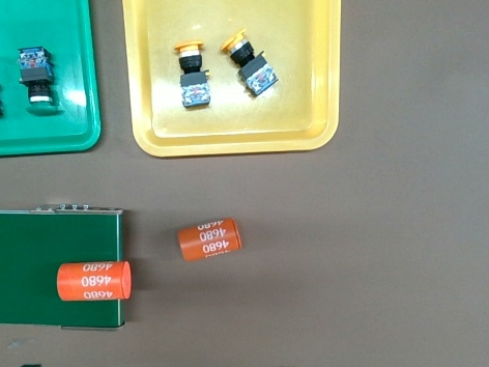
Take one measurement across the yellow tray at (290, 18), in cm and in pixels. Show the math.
True span ≈ 26.7 cm
Edge pixels: (128, 68), (339, 68)
Span in pixels = 339 − 128 = 211 px
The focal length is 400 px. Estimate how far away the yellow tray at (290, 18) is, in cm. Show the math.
Distance from the camera = focal length × true span ÷ span in pixels = 400 × 26.7 ÷ 211 = 50.6 cm
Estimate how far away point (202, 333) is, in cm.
60.0
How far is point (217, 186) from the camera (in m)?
0.56
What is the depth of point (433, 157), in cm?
54.3
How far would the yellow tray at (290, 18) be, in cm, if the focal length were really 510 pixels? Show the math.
Distance from the camera = focal length × true span ÷ span in pixels = 510 × 26.7 ÷ 211 = 64.5 cm
